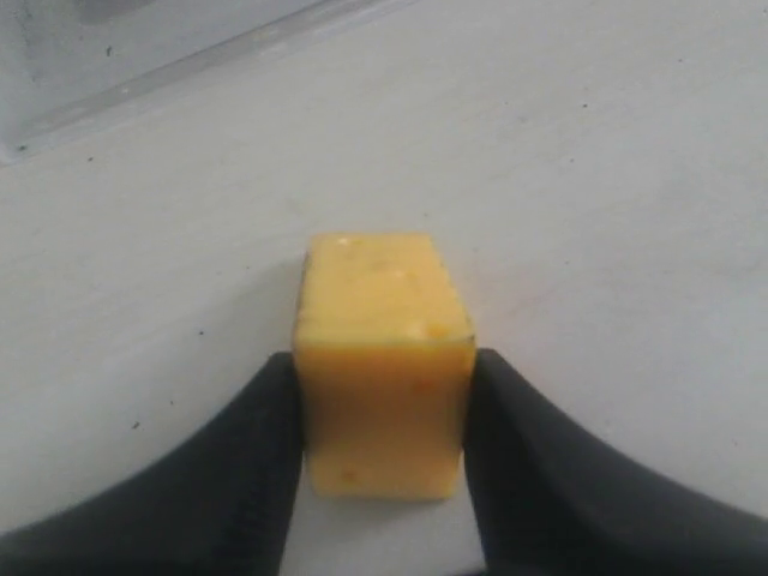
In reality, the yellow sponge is 0.033 m wide.
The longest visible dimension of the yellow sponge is 0.063 m.
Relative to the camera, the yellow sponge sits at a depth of 0.107 m.
